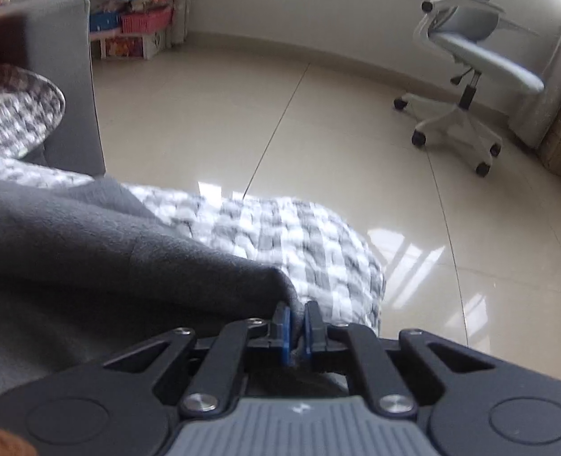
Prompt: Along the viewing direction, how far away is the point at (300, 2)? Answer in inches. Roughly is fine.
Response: around 58 in

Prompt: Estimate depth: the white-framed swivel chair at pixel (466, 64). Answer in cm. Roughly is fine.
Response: around 97 cm

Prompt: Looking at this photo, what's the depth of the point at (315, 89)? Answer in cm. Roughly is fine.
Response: around 142 cm

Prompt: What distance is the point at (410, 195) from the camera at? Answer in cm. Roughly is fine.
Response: around 96 cm

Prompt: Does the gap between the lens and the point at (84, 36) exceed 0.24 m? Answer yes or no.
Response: yes

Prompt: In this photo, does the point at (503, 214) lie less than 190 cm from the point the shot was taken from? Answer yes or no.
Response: yes

